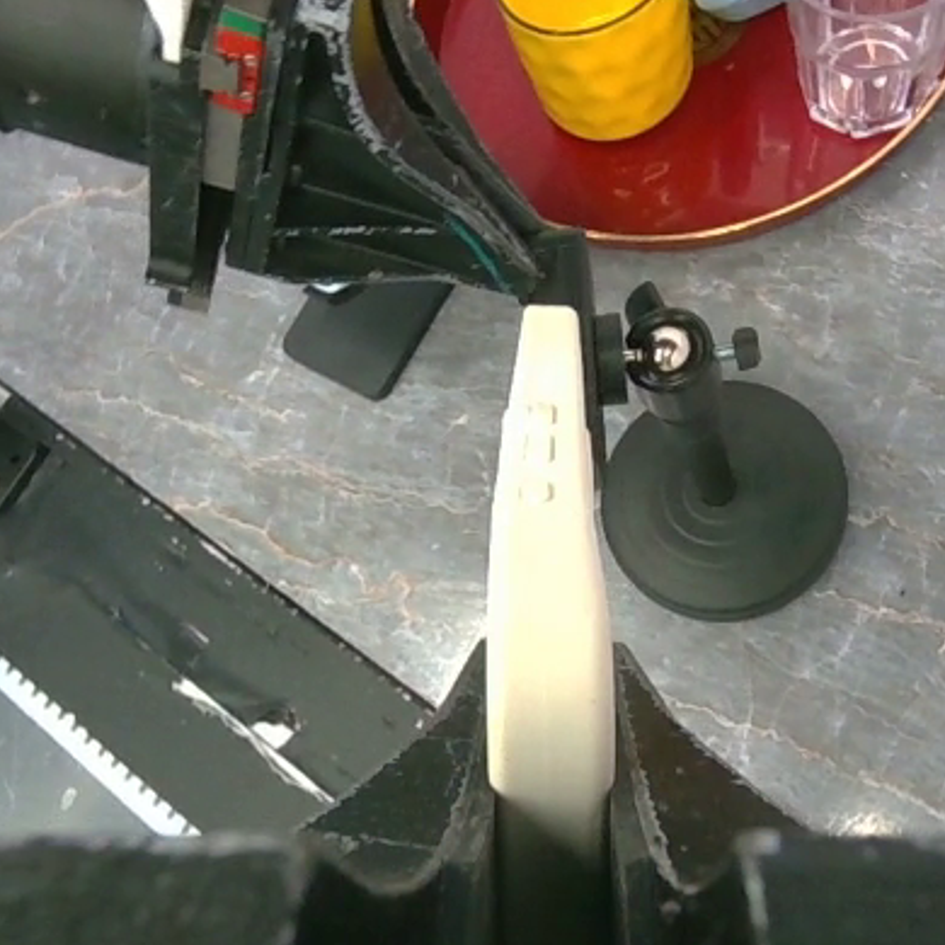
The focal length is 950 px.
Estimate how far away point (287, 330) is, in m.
0.52
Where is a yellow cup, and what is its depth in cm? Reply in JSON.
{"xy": [590, 27], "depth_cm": 41.6}
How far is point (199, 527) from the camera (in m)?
0.51
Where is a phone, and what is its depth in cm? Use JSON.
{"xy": [369, 342], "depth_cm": 50.2}
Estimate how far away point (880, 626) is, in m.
0.41
